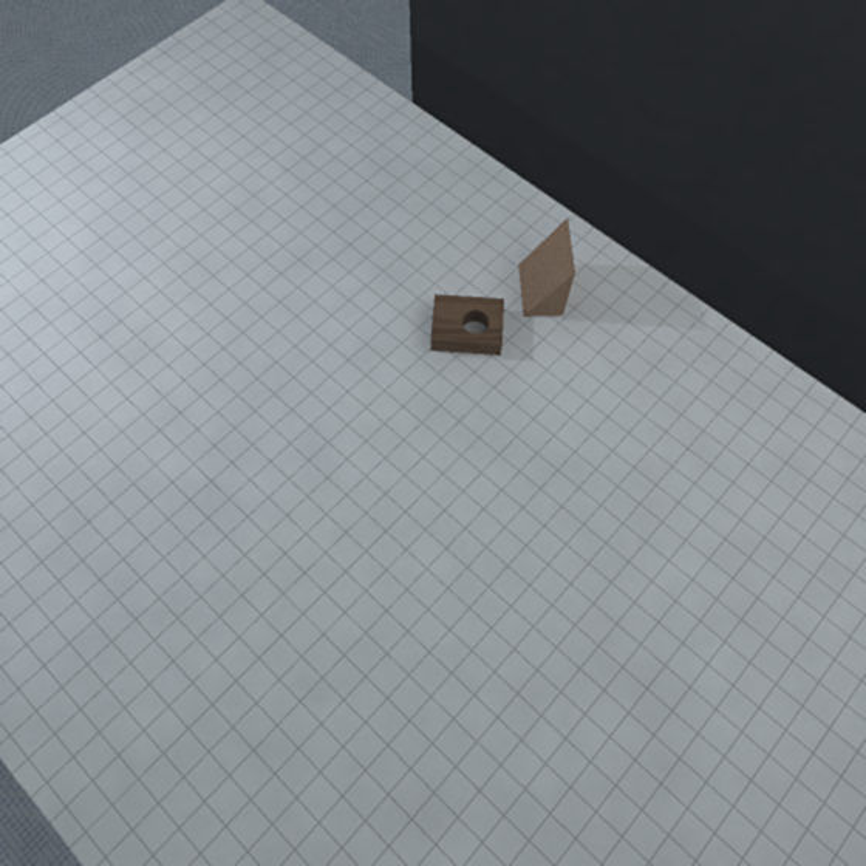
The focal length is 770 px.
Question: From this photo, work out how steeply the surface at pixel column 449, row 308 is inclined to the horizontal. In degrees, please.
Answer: 0°

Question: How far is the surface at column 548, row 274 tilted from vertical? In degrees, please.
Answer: 29°

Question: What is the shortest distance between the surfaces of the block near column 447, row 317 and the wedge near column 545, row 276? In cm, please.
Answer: 2.1 cm

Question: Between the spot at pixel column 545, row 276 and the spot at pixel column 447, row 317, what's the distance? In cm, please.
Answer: 10.7 cm

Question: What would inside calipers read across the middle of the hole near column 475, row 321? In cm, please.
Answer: 2.8 cm

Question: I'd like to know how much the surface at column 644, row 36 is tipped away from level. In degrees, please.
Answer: 90°

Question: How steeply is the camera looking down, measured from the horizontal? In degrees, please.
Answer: 65°

